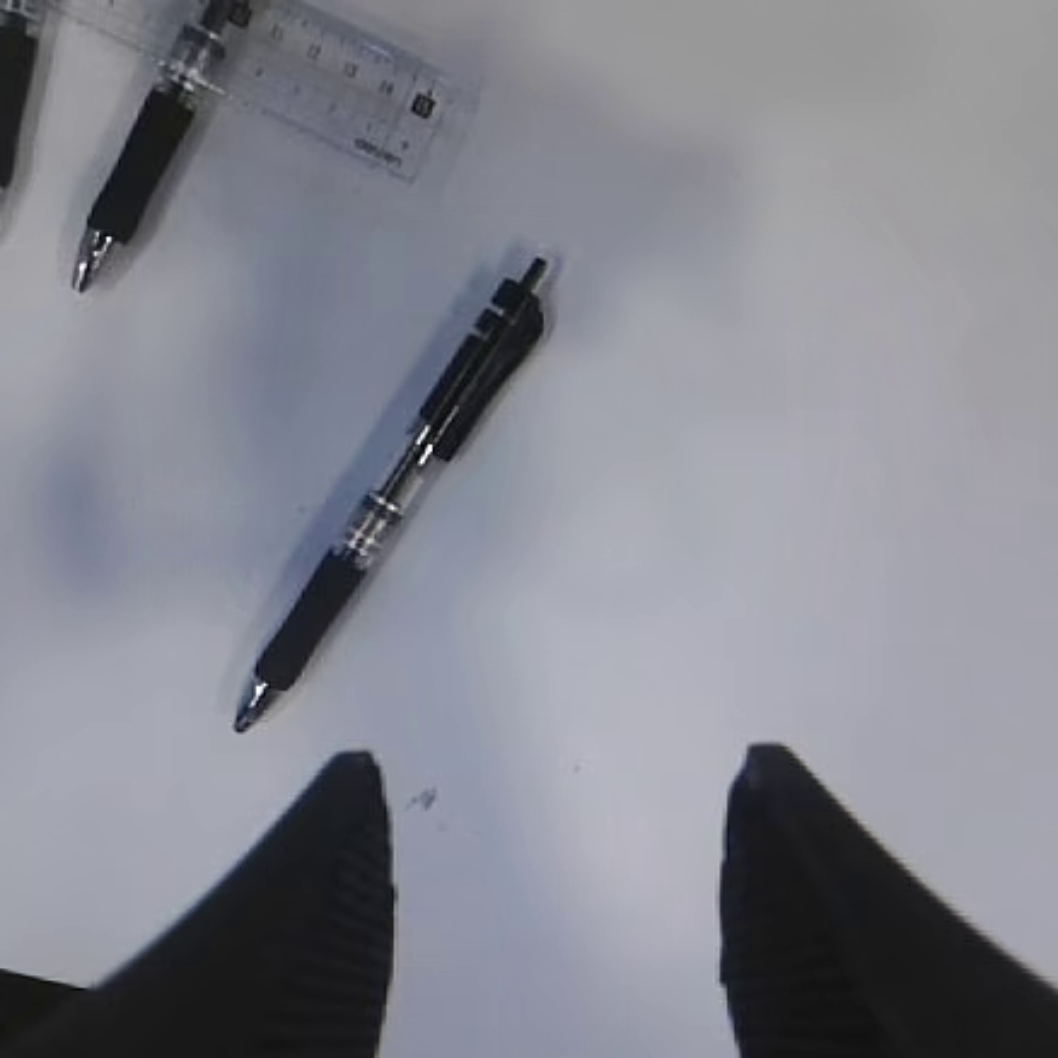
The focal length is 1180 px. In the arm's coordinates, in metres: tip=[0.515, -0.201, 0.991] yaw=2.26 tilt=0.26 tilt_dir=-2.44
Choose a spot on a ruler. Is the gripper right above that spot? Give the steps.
Ruler: pixel (303, 66)
Going straight down, the gripper lands at: (538, 501)
Gap right in the picture ≈ -0.059 m
Gap up in the picture ≈ 0.111 m
Picture right, in the arm's axes = (cos(yaw), sin(yaw)) = (cos(2.26), sin(2.26)) = (-0.636, 0.772)
Picture up, in the arm's axes = (-sin(yaw), cos(yaw)) = (-0.772, -0.636)
Move = gap right * picture right + gap up * picture up = -0.059 * (-0.636, 0.772) + 0.111 * (-0.772, -0.636) = (-0.048, -0.116) m
Goal = tip + move = (0.515, -0.201) + (-0.048, -0.116) = (0.467, -0.317) m
Distance to move = sqrt((-0.048)^2 + (-0.116)^2) = 0.126 m
Lined up (within 0.02 m)? 0.126 >= 0.02, so no
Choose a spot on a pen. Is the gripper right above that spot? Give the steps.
Pen: pixel (513, 324)
Going straight down, the gripper lands at: (538, 501)
Gap right in the picture ≈ -0.007 m
Gap up in the picture ≈ 0.047 m
Picture right, in the arm's axes = (cos(yaw), sin(yaw)) = (cos(2.26), sin(2.26)) = (-0.636, 0.772)
Picture up, in the arm's axes = (-sin(yaw), cos(yaw)) = (-0.772, -0.636)
Move = gap right * picture right + gap up * picture up = -0.007 * (-0.636, 0.772) + 0.047 * (-0.772, -0.636) = (-0.032, -0.035) m
Goal = tip + move = (0.515, -0.201) + (-0.032, -0.035) = (0.483, -0.236) m
Distance to move = sqrt((-0.032)^2 + (-0.035)^2) = 0.047 m
Lined up (within 0.02 m)? 0.047 >= 0.02, so no
